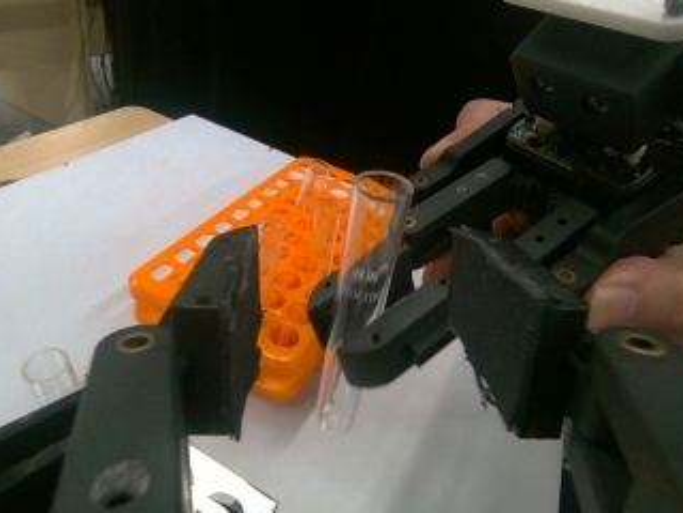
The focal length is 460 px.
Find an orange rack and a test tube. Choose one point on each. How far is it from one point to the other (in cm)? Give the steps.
Orange rack: at (289, 345), depth ≈ 28.0 cm
Test tube: at (383, 189), depth ≈ 11.9 cm
Gap in the image plane ≈ 7.7 cm
Depth gap = 28.0 − 11.9 = 16.1 cm
Distance = √(gap in the image plane² + depth gap²) = √(7.7² + 16.1²) = 17.8 cm
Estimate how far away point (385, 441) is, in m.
0.284
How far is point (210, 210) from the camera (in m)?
0.443
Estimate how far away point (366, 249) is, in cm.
12.5
